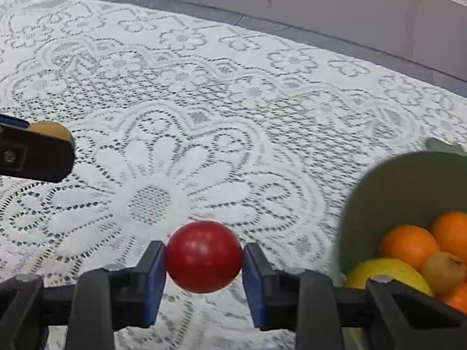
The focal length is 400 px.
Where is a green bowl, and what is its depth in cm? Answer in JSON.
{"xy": [409, 189], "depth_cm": 23.8}
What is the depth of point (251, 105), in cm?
39.4
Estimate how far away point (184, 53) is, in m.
0.461
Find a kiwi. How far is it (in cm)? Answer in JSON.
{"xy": [445, 271], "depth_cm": 19.3}
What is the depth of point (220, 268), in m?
0.140
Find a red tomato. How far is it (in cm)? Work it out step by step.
Pixel: (204, 254)
Opposite edges: (203, 220), (203, 293)
Apparent span = 293 − 220 = 73 px
Real span ≈ 2.7 cm
Distance from the camera = focal length × real span ÷ apparent span = 400 × 2.7 ÷ 73 = 14.8 cm
